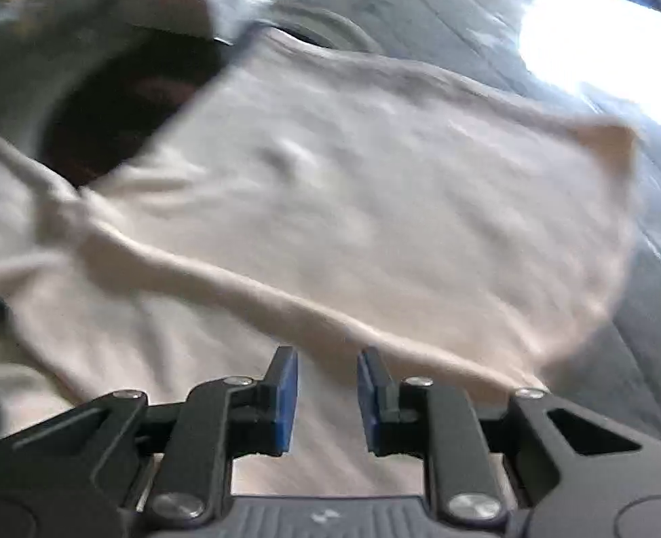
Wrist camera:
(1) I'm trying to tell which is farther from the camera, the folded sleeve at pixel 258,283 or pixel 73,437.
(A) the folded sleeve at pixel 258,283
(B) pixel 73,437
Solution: (A)
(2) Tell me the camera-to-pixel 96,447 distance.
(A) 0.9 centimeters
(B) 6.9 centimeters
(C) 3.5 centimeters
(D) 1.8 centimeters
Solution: (B)
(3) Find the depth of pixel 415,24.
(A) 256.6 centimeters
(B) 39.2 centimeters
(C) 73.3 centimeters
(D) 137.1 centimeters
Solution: (B)
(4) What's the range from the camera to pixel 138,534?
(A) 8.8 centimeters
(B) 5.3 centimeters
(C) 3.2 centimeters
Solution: (B)
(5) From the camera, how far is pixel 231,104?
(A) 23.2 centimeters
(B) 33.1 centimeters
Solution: (B)
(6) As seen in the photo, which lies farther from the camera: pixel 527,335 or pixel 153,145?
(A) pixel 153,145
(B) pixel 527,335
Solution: (A)
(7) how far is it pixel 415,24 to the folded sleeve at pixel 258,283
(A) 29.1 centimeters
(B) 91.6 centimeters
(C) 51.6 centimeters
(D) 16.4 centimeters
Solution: (A)
